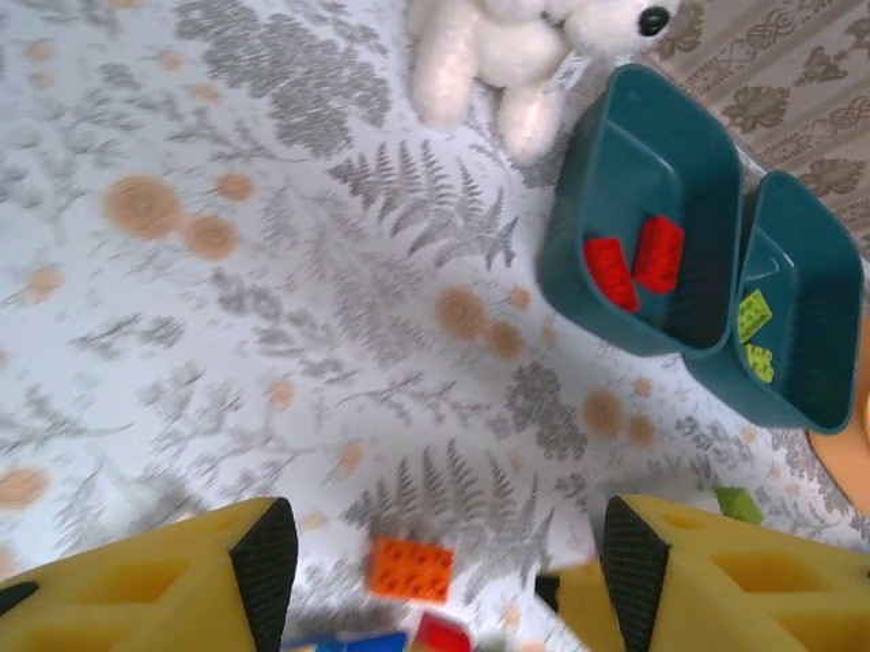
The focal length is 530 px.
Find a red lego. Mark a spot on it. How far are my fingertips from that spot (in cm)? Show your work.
Where the fingertips would meet: pixel (449, 520), depth ≈ 9.4 cm
Red lego: pixel (659, 251), depth ≈ 46.7 cm
Ahead = object depth - fingertip depth = 46.7 - 9.4 = 37.3 cm
Right of the fingertips ≈ 19.3 cm
Down from the fingertips ≈ -10.1 cm
Total distance = √(ahead² + right² + down²) = √(37.3² + 19.3² + (-10.1)²) = 43.2 cm
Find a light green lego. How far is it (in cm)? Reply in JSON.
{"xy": [738, 505], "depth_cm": 42.9}
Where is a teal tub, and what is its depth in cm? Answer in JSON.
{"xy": [647, 155], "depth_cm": 52.3}
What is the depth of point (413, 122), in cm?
41.5
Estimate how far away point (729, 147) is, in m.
0.48
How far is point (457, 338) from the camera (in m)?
0.39
